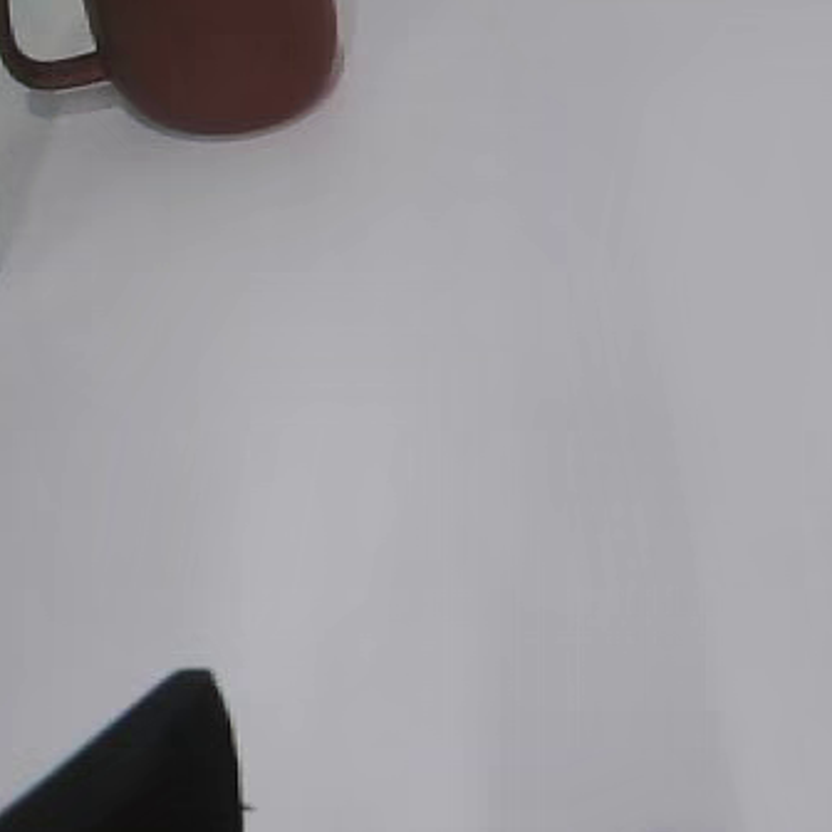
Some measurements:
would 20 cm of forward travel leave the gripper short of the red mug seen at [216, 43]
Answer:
Yes
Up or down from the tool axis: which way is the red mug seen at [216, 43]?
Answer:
In the tool frame, pointing straight at the red mug seen at [216, 43] requires the gripper to move up.
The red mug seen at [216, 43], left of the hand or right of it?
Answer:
Compared with the jaws, the red mug seen at [216, 43] is off to the left.
